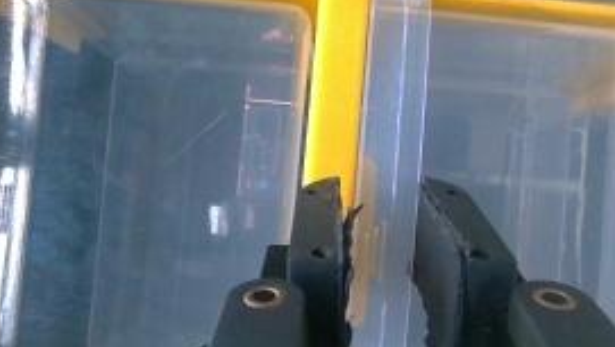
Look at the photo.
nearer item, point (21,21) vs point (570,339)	Point (570,339)
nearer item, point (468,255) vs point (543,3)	Point (468,255)
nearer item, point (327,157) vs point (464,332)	Point (464,332)
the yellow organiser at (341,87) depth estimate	0.115 m
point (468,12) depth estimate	0.117 m
